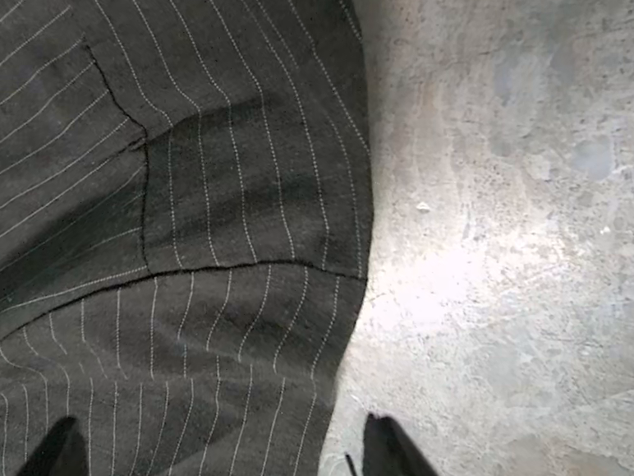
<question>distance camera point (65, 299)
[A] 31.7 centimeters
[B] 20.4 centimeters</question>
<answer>B</answer>
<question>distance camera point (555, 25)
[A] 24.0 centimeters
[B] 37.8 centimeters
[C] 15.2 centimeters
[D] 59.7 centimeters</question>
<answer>C</answer>
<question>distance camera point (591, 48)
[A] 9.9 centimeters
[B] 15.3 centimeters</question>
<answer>B</answer>
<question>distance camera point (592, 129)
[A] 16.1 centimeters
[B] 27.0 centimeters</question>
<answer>A</answer>
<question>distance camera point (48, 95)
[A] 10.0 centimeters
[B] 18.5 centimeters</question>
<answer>B</answer>
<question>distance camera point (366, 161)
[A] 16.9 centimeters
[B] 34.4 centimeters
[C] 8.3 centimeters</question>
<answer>A</answer>
